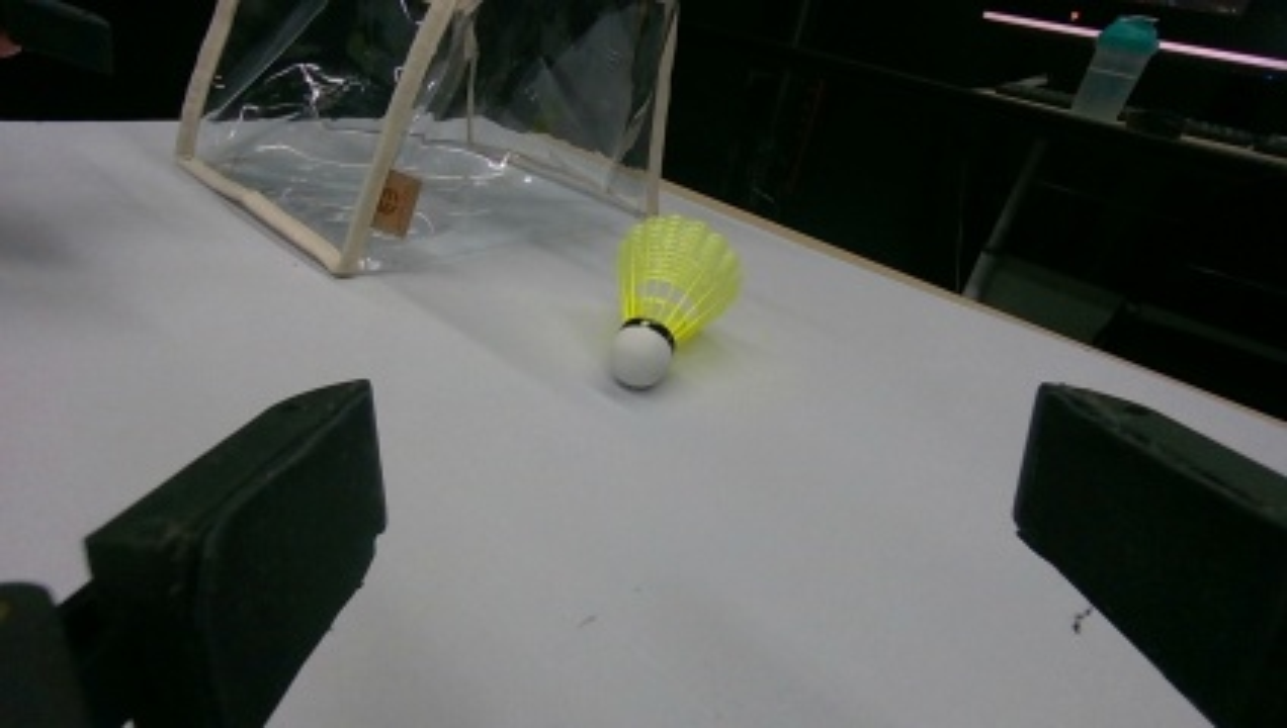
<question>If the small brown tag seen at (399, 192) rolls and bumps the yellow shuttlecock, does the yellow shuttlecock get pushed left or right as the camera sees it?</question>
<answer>Right.</answer>
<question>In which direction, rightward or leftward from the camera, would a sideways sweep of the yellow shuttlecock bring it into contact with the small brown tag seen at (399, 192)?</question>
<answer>Leftward.</answer>
